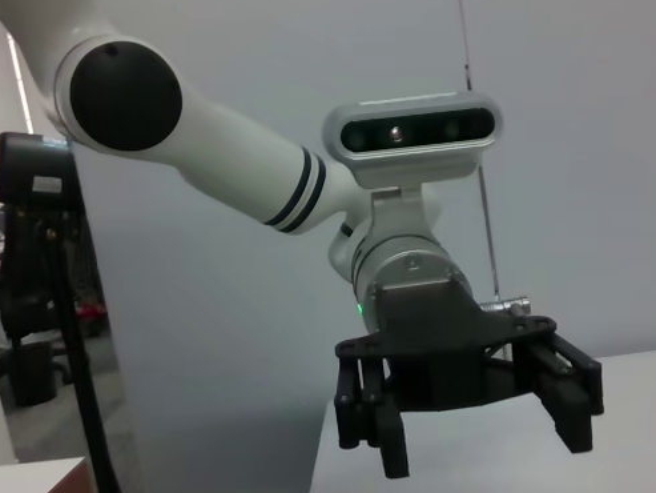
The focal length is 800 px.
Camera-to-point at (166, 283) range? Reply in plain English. From where the picture was taken, the point at (166, 283) is about 0.883 m away.
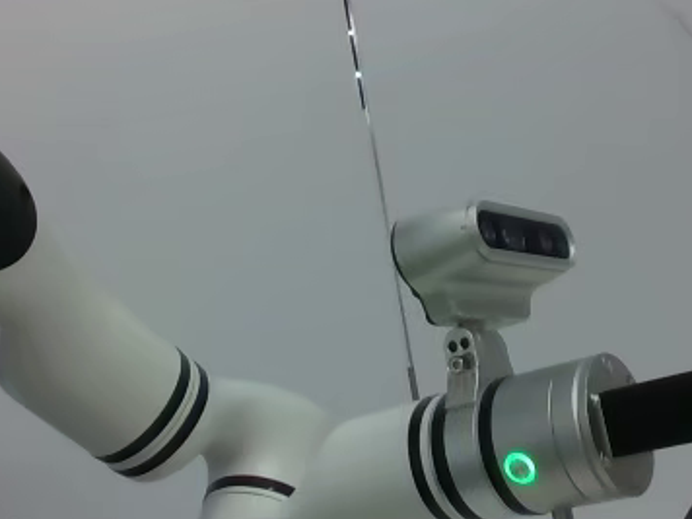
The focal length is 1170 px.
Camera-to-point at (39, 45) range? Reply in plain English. From where the picture was taken, the point at (39, 45) is about 0.845 m away.
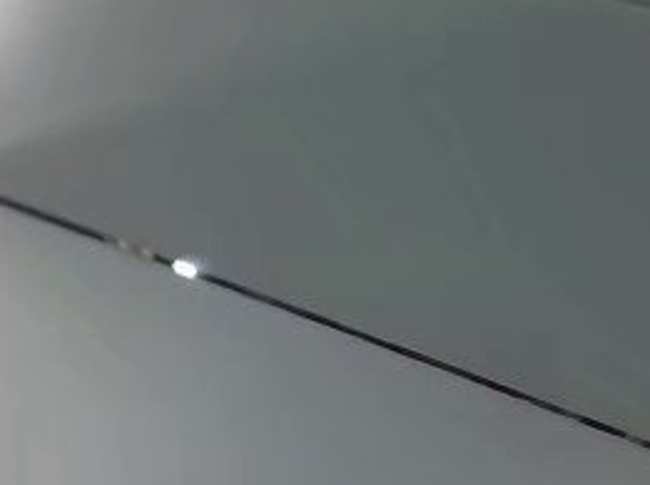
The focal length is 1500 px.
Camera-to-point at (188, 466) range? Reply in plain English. From where the picture was taken, the point at (188, 466) is about 0.990 m away.
